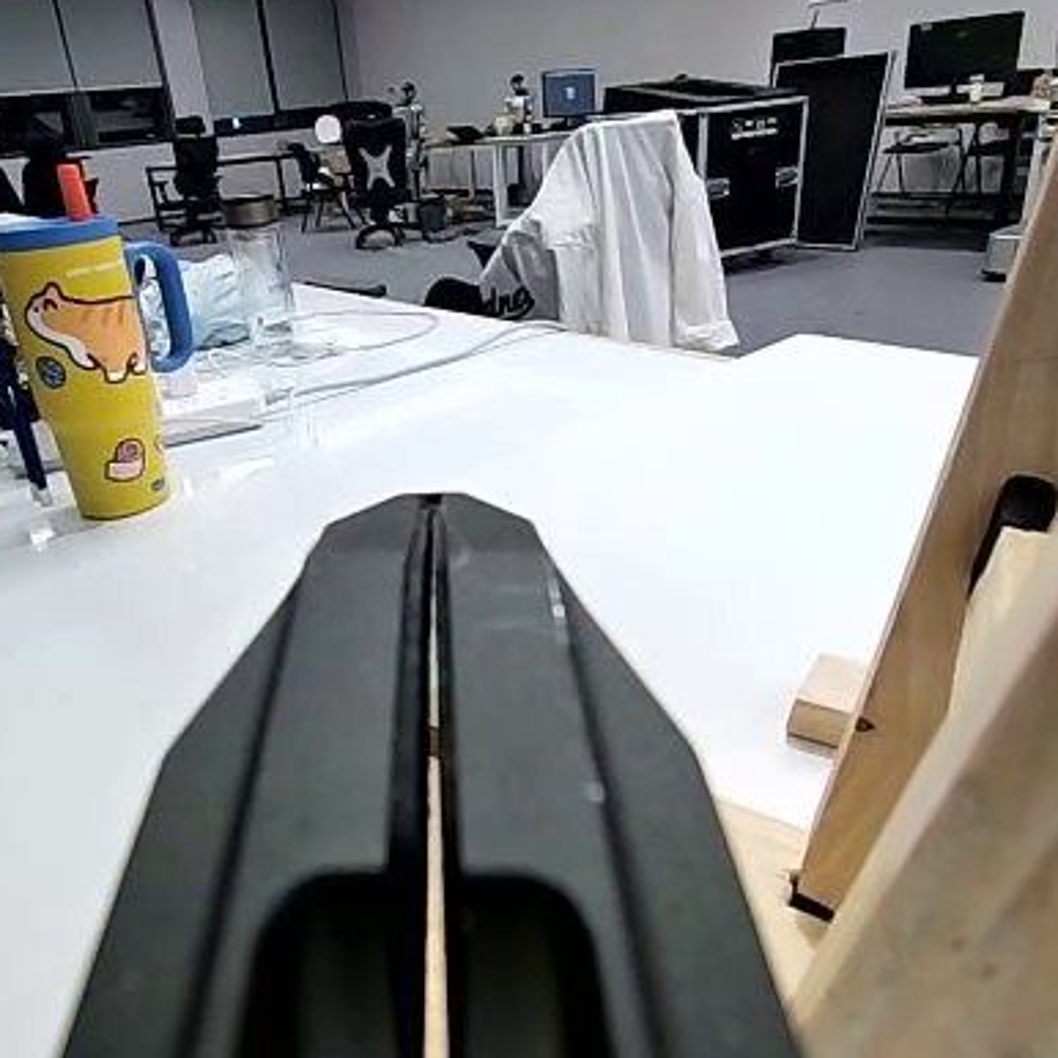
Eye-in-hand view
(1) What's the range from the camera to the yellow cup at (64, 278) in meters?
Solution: 0.542 metres
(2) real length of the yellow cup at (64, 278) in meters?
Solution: 0.206 metres
